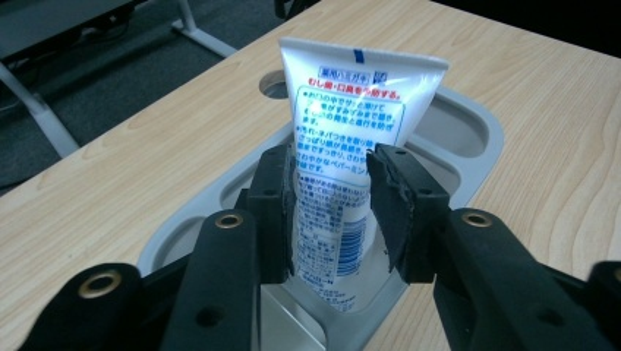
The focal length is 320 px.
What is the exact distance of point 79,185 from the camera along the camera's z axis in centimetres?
26.9

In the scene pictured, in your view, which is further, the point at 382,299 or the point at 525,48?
the point at 525,48

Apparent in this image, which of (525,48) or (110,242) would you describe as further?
(525,48)

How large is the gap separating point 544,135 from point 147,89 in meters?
1.468

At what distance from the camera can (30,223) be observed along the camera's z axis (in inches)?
9.82

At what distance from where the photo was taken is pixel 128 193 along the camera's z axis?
0.859ft

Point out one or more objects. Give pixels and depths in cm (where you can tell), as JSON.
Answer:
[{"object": "white toothpaste tube", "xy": [352, 110]}, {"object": "pale grey compartment holder", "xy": [470, 123], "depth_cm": 14.2}]

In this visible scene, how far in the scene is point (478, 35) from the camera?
370 millimetres

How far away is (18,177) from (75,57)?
0.737 m

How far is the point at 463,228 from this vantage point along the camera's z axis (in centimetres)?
7.1

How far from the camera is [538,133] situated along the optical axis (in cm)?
27.9

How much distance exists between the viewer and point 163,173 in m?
0.273

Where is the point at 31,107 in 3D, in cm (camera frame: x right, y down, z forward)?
(-111.9, -27.4, 126.4)

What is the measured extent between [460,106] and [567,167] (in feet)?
0.596

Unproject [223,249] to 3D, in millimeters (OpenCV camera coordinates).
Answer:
(-18, 15, 65)

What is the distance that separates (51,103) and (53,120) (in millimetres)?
164

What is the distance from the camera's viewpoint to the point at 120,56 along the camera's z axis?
153.8cm

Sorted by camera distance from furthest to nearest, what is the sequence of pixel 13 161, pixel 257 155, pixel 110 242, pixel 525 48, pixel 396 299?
pixel 13 161 > pixel 525 48 > pixel 110 242 > pixel 257 155 > pixel 396 299
